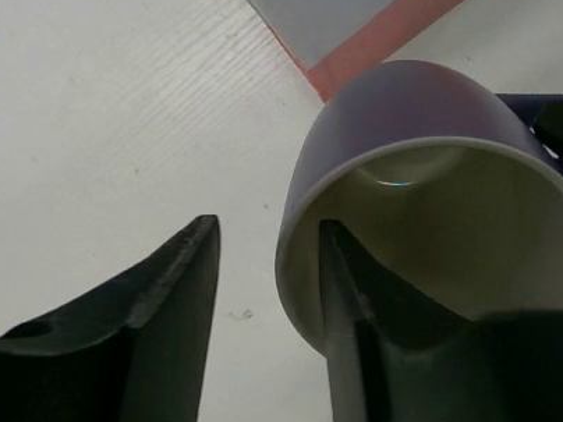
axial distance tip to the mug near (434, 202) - 4 centimeters
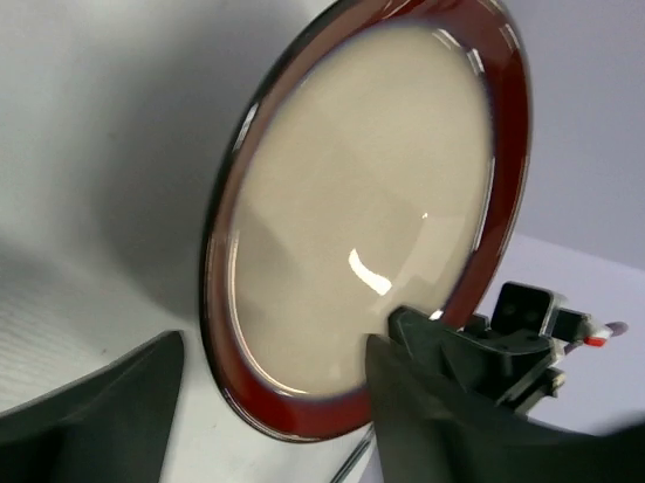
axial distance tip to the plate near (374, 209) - 9 centimeters
